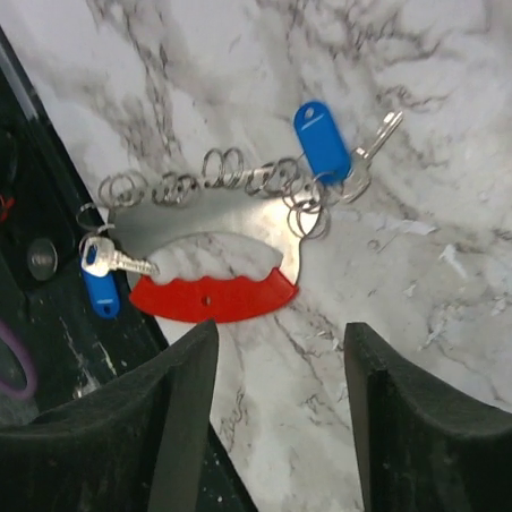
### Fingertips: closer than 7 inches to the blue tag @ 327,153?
Yes

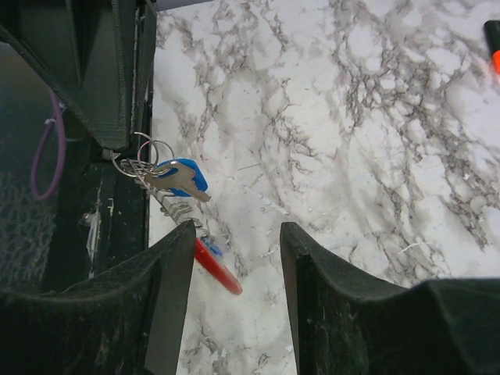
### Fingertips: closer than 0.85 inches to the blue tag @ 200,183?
No

